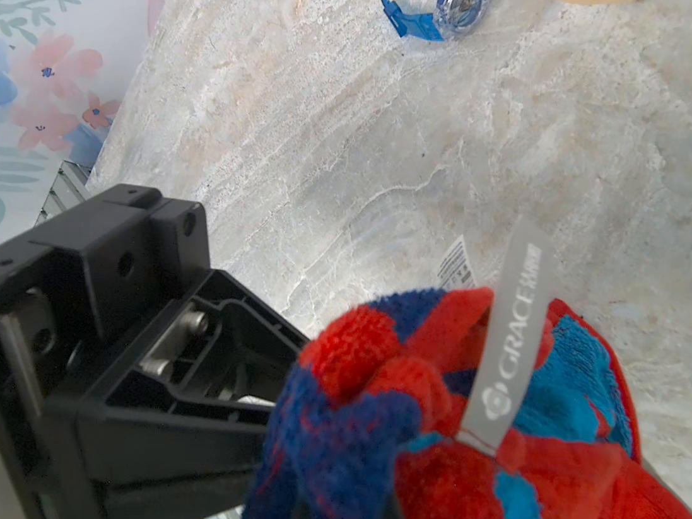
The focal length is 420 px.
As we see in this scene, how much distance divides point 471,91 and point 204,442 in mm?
261

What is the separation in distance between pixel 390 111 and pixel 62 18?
44.4cm

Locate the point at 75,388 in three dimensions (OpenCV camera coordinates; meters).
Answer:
(-0.067, 0.029, 0.109)

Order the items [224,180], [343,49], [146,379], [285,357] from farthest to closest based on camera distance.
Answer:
[224,180] > [343,49] > [285,357] > [146,379]

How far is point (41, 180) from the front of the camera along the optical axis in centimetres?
57.8

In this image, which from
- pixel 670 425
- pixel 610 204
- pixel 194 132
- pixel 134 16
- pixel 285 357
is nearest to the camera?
pixel 285 357

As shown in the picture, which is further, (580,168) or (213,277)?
(580,168)

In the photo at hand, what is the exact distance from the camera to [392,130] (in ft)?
1.032

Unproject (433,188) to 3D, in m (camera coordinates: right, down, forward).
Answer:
(0.061, -0.047, 0.292)

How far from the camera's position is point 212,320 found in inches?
5.63

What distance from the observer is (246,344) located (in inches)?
5.86

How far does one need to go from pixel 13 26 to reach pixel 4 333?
21.41 inches

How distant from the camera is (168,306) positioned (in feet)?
0.448

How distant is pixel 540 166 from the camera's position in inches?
10.07

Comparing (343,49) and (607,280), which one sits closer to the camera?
(607,280)

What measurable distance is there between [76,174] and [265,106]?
0.337m

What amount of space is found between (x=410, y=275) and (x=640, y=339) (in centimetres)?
13.7

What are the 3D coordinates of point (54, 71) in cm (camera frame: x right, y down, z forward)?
(-35.8, -21.7, 52.5)

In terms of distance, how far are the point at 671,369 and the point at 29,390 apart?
0.265 metres

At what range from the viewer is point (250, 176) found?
0.389 m

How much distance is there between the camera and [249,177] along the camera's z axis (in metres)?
0.390

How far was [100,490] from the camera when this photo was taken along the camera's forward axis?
0.115 m

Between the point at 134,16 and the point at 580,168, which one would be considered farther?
the point at 134,16
